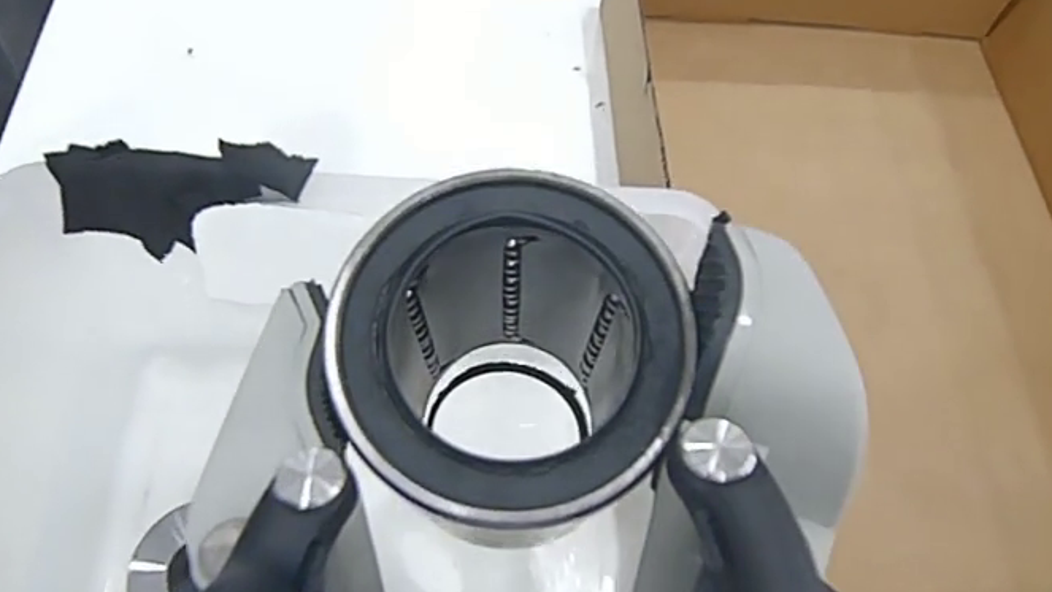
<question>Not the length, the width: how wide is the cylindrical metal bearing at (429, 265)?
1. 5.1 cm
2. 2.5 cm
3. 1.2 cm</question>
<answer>1.</answer>
